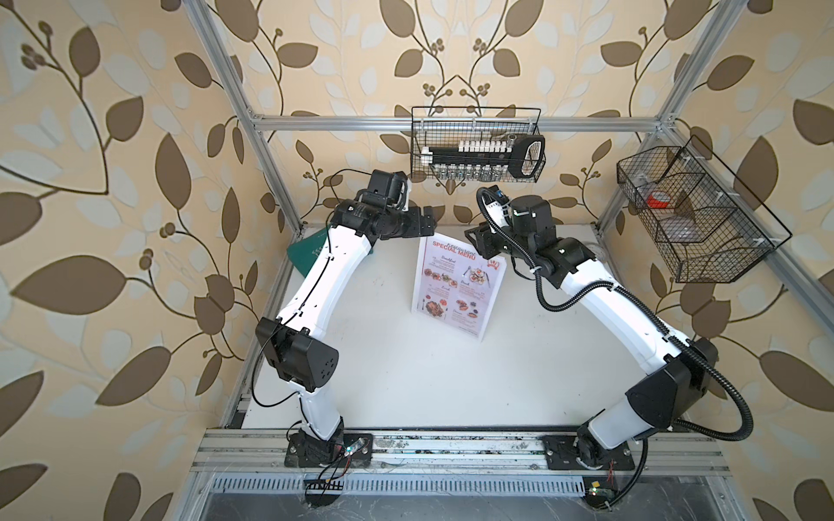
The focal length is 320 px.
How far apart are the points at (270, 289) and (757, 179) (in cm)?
134.8
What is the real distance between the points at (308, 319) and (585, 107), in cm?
92.5
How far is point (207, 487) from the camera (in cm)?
71.3
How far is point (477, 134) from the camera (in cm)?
94.1
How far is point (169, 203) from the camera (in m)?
0.674
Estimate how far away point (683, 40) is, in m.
0.786
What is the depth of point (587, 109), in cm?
92.4
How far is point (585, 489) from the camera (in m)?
0.714
